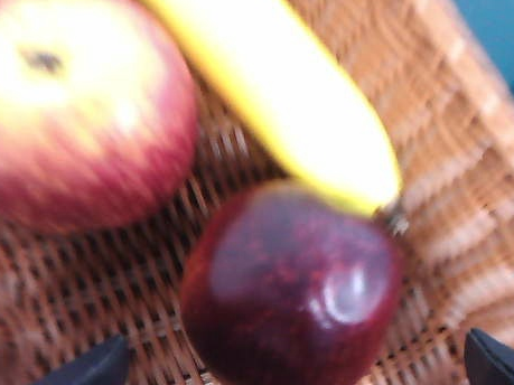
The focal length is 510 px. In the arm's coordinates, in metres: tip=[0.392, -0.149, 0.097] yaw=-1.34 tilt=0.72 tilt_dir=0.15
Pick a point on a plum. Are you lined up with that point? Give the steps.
Plum: at (290, 292)
Spot straight below the gripper: (302, 346)
Offset right in the picture ≈ -0.003 m
Offset up in the picture ≈ 0.012 m
Picture right, in the arm's axes = (cos(yaw), sin(yaw)) = (cos(-1.34), sin(-1.34)) = (0.229, -0.973)
Picture up, in the arm's axes = (-sin(yaw), cos(yaw)) = (0.973, 0.229)
Move = offset right × picture right + offset up × picture up = -0.003 × (0.229, -0.973) + 0.012 × (0.973, 0.229) = (0.011, 0.006) m
Goal = tip + move = (0.392, -0.149) + (0.011, 0.006) = (0.403, -0.143) m
Length of the move = √(0.011² + 0.006²) = 0.013 m
Lined up (within 0.02 m)? 0.013 < 0.02, so yes
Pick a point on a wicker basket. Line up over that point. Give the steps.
Wicker basket: at (491, 180)
Spot straight below the gripper: (302, 346)
Offset right in the picture ≈ 0.058 m
Offset up in the picture ≈ 0.051 m
Picture right, in the arm's axes = (cos(yaw), sin(yaw)) = (cos(-1.34), sin(-1.34)) = (0.229, -0.973)
Picture up, in the arm's axes = (-sin(yaw), cos(yaw)) = (0.973, 0.229)
Move = offset right × picture right + offset up × picture up = 0.058 × (0.229, -0.973) + 0.051 × (0.973, 0.229) = (0.063, -0.045) m
Goal = tip + move = (0.392, -0.149) + (0.063, -0.045) = (0.455, -0.194) m
Length of the move = √(0.063² + (-0.045)²) = 0.077 m
Lined up before the move (within 0.02 m)? 0.077 ≥ 0.02, so no
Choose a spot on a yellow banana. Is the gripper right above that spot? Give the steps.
Yellow banana: at (267, 80)
Spot straight below the gripper: (302, 346)
Offset right in the picture ≈ -0.010 m
Offset up in the picture ≈ 0.084 m
Picture right, in the arm's axes = (cos(yaw), sin(yaw)) = (cos(-1.34), sin(-1.34)) = (0.229, -0.973)
Picture up, in the arm's axes = (-sin(yaw), cos(yaw)) = (0.973, 0.229)
Move = offset right × picture right + offset up × picture up = -0.010 × (0.229, -0.973) + 0.084 × (0.973, 0.229) = (0.079, 0.029) m
Goal = tip + move = (0.392, -0.149) + (0.079, 0.029) = (0.471, -0.120) m
Length of the move = √(0.079² + 0.029²) = 0.084 m
Lined up (within 0.02 m)? 0.084 ≥ 0.02, so no
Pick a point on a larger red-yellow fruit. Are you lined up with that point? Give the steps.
Larger red-yellow fruit: at (61, 100)
Spot straight below the gripper: (302, 346)
Offset right in the picture ≈ -0.061 m
Offset up in the picture ≈ 0.056 m
Picture right, in the arm's axes = (cos(yaw), sin(yaw)) = (cos(-1.34), sin(-1.34)) = (0.229, -0.973)
Picture up, in the arm's axes = (-sin(yaw), cos(yaw)) = (0.973, 0.229)
Move = offset right × picture right + offset up × picture up = -0.061 × (0.229, -0.973) + 0.056 × (0.973, 0.229) = (0.041, 0.072) m
Goal = tip + move = (0.392, -0.149) + (0.041, 0.072) = (0.433, -0.077) m
Length of the move = √(0.041² + 0.072²) = 0.083 m
Lined up (within 0.02 m)? 0.083 ≥ 0.02, so no
